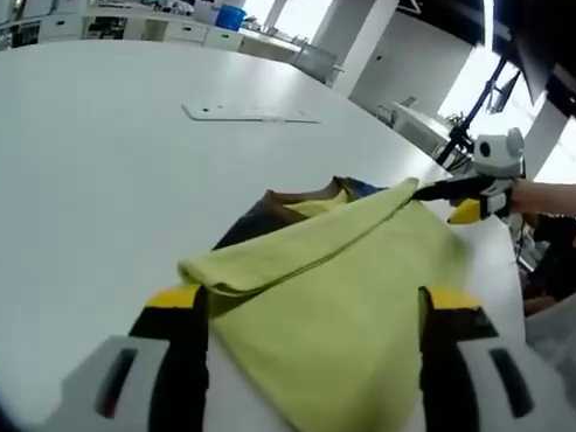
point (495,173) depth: 27 cm
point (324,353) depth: 14 cm
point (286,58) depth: 264 cm
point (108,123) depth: 23 cm
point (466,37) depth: 289 cm
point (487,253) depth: 36 cm
